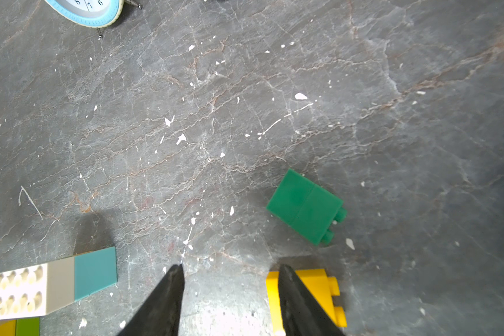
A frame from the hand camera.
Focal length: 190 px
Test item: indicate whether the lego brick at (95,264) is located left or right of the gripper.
left
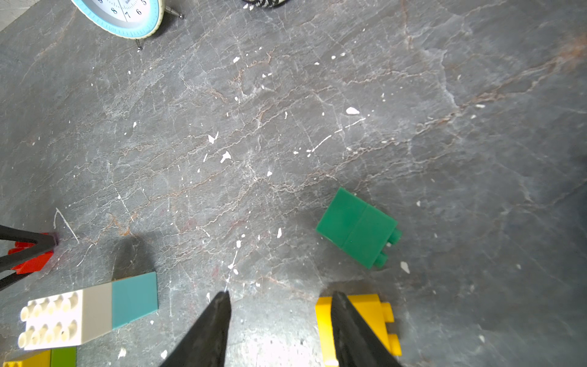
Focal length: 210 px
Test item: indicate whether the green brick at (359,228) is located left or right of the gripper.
right
